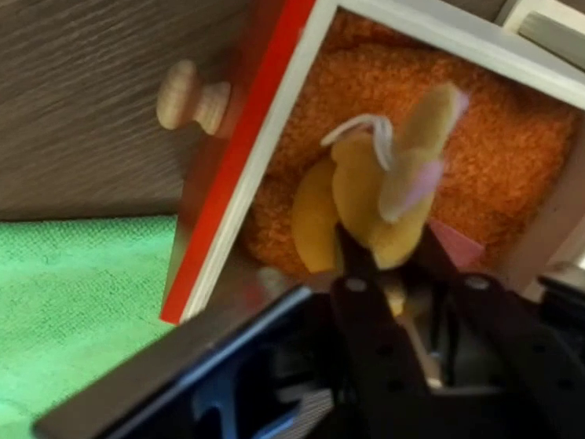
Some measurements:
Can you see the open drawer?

yes

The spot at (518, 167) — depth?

209 mm

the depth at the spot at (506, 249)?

222 mm

